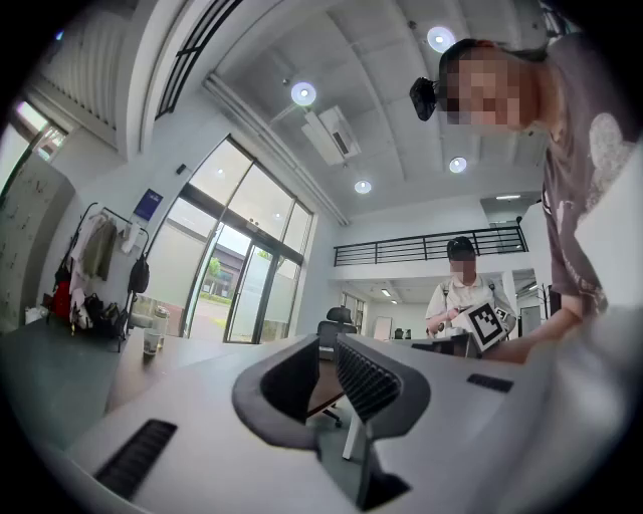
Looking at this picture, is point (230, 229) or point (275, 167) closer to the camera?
point (230, 229)

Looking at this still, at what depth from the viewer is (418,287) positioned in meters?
4.644

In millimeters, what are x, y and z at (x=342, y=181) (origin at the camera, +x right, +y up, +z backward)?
(641, 2565, -4770)

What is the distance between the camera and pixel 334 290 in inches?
204.53

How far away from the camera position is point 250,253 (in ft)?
10.457

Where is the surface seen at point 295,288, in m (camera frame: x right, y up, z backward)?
(-0.759, -0.881, -4.164)

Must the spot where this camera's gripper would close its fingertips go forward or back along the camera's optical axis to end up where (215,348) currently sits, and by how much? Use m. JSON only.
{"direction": "forward", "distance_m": 0.567}

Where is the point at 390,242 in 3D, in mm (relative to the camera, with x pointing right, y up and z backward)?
(2056, 455, -4406)

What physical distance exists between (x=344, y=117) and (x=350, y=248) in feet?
12.416

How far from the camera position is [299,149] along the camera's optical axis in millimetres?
3888

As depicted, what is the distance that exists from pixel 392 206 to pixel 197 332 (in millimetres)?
6295

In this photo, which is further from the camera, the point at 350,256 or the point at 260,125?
the point at 350,256

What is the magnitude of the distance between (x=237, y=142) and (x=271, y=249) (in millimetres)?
2824

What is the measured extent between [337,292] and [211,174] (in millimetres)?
4992

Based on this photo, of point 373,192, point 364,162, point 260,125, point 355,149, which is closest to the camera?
point 260,125

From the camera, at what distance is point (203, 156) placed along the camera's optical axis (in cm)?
210.0

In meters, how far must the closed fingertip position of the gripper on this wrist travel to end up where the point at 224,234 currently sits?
3.373

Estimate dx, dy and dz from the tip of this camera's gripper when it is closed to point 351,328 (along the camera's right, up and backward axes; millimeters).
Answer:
(306, -748, -1480)

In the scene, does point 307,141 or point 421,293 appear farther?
point 421,293

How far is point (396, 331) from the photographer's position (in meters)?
5.909

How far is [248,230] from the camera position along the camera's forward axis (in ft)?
10.318

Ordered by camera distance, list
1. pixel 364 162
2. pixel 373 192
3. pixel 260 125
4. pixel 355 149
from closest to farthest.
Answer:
pixel 260 125 < pixel 355 149 < pixel 364 162 < pixel 373 192

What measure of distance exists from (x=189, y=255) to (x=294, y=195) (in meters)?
3.225

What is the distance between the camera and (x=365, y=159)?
4035 millimetres

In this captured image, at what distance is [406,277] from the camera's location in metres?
3.792

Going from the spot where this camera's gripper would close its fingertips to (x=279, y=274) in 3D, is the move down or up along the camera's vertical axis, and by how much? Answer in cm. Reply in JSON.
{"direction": "down", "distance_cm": 39.0}

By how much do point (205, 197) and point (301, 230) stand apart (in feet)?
9.118
